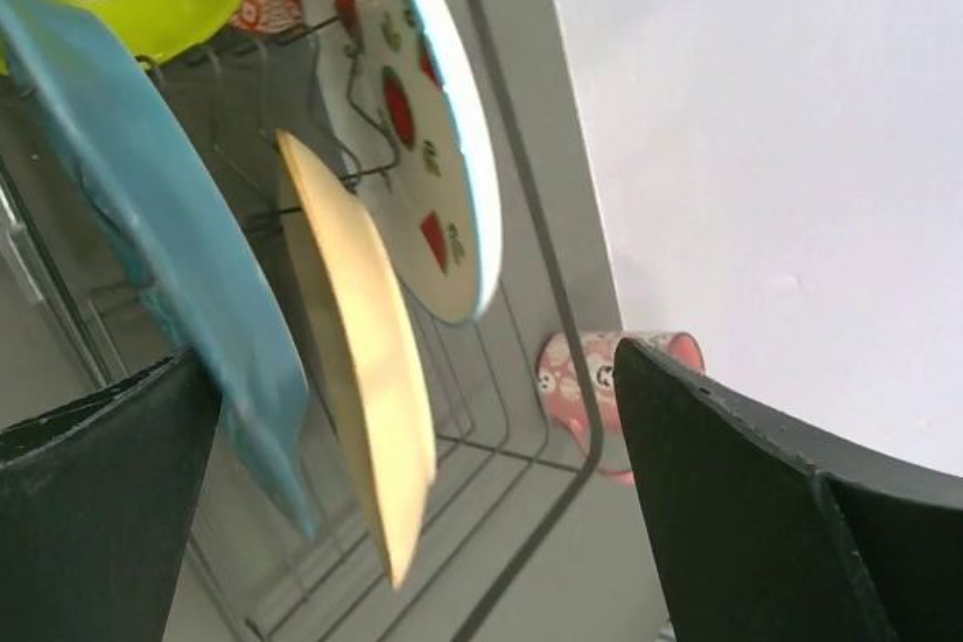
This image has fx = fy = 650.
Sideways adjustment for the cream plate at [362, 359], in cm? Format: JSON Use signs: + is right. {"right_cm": -1.9}
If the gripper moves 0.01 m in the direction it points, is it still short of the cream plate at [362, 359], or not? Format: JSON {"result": true}
